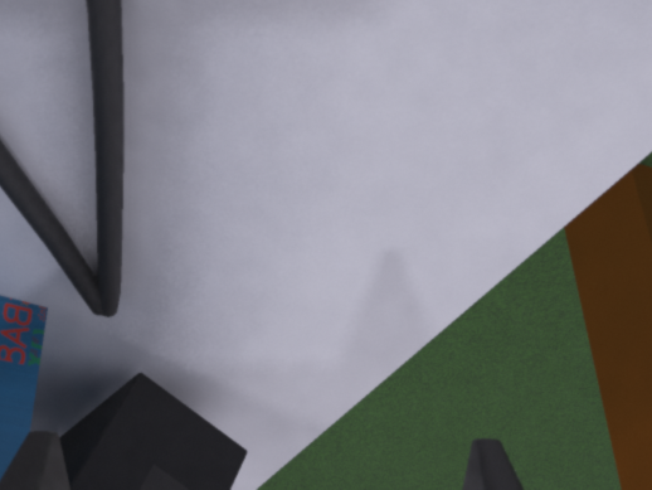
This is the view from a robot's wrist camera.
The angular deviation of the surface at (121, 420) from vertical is 1 degree.
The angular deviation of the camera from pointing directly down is 58 degrees.
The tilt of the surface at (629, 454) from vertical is 0 degrees.
